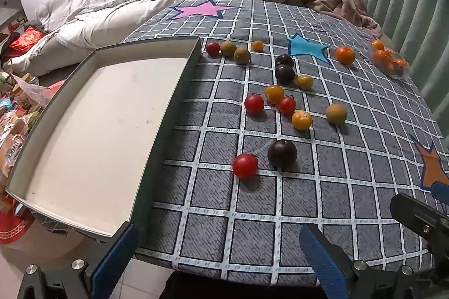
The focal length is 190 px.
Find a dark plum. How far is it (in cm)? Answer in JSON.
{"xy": [282, 152], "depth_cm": 16.1}
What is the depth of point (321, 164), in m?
0.177
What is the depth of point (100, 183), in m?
0.169
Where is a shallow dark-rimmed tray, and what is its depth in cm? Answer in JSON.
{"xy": [166, 129], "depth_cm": 17.6}
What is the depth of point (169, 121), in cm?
18.2
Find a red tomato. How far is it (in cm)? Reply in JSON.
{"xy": [245, 165], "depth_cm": 16.0}
